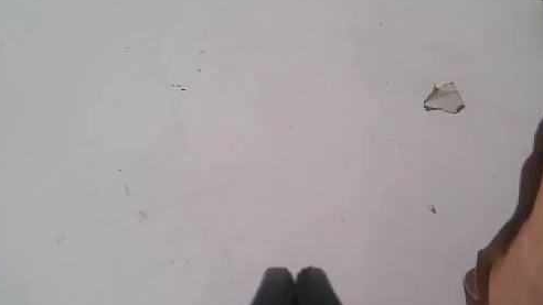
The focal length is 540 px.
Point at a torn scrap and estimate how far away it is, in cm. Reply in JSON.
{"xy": [444, 96], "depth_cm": 29.3}
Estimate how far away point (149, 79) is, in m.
0.301
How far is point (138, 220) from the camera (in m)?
0.247
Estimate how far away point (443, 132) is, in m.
0.278
